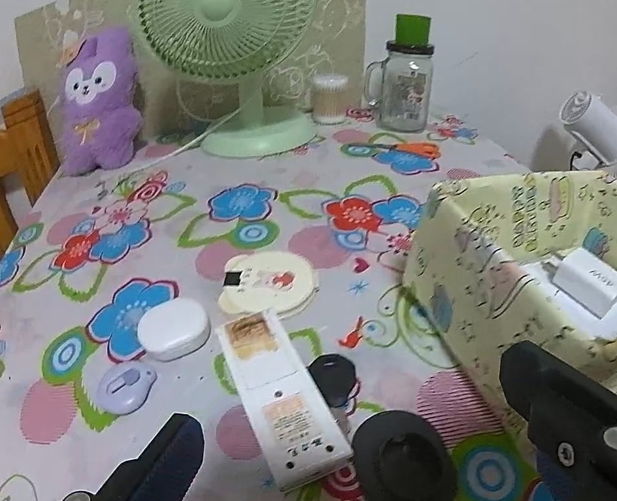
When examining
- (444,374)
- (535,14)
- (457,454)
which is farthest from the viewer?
(535,14)

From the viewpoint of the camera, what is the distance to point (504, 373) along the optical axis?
0.094m

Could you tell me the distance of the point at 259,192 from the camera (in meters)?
0.452

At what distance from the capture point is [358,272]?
332 millimetres

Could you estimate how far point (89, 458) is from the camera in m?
0.205

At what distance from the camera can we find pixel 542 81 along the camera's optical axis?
2.352 ft

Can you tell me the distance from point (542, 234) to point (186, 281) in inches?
11.90

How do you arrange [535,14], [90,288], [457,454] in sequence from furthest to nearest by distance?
1. [535,14]
2. [90,288]
3. [457,454]

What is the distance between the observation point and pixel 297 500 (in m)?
0.185

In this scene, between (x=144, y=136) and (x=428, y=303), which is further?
(x=144, y=136)

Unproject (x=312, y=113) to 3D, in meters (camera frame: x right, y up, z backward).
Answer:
(0.002, 0.227, -0.638)

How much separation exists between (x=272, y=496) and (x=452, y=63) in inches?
29.66

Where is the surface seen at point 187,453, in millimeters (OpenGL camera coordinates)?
(-35, -53, -96)

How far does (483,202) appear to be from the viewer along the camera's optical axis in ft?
0.858

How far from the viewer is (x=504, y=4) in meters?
0.607

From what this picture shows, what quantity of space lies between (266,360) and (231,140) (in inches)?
14.99

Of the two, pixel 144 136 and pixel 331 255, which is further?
pixel 144 136

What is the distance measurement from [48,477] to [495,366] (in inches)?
11.42

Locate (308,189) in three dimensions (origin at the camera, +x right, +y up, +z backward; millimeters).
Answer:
(-1, 68, -450)

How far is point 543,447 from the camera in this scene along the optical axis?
66 millimetres

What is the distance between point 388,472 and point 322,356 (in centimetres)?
9.2

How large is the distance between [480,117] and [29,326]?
830 millimetres
